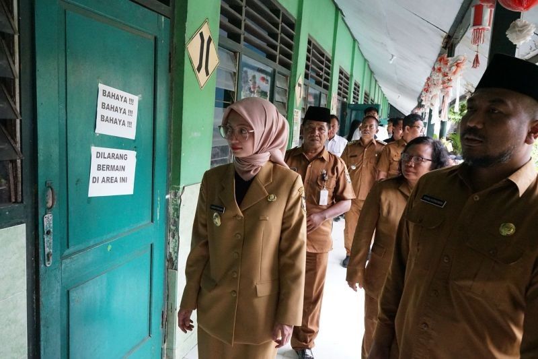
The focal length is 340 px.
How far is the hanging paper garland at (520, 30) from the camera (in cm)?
202.0
